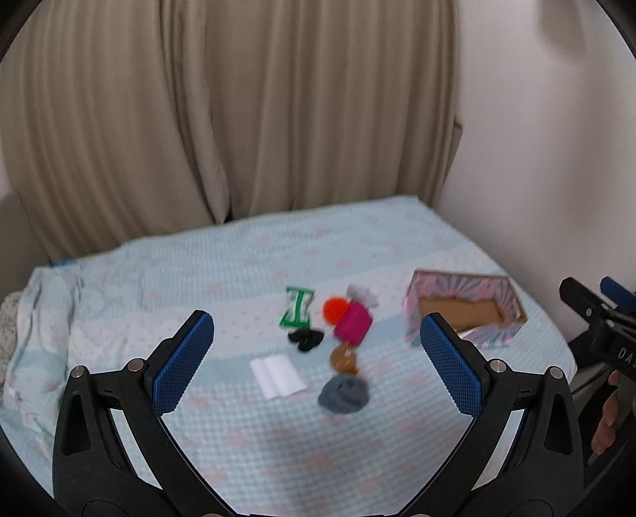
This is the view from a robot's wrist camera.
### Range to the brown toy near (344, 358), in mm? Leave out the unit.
482

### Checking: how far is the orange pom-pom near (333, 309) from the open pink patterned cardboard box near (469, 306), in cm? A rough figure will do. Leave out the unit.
42

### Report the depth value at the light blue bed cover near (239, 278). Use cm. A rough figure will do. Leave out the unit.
71

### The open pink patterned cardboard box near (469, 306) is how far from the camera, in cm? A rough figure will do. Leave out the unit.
61

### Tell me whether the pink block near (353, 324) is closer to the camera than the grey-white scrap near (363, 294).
Yes.

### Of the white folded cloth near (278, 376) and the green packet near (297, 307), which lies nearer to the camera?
white folded cloth

